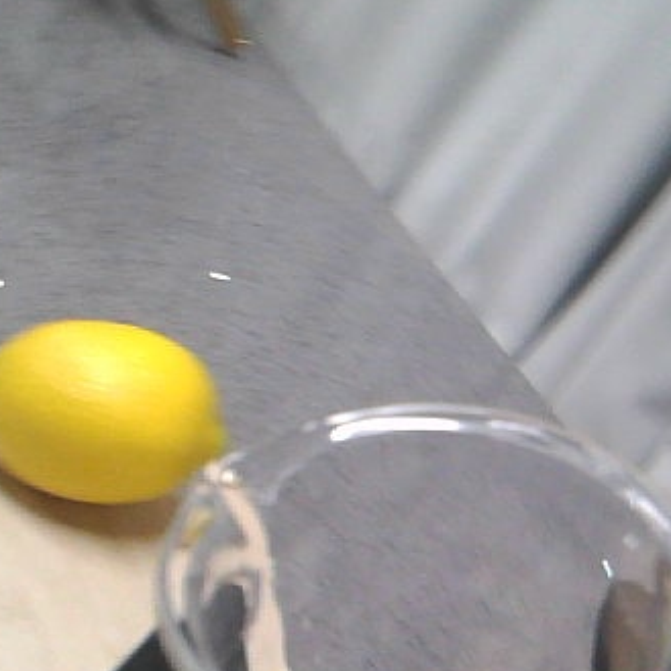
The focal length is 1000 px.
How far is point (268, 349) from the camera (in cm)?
55.2
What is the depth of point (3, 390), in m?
0.34
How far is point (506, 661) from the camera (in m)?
0.12
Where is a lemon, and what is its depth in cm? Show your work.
Position in the image: (96, 410)
Endpoints: (98, 321), (98, 502)
Apparent span = 502 − 321 = 181 px
Physical span ≈ 6.5 cm
Depth = focal length × physical span ÷ apparent span = 1000 × 6.5 ÷ 181 = 35.9 cm
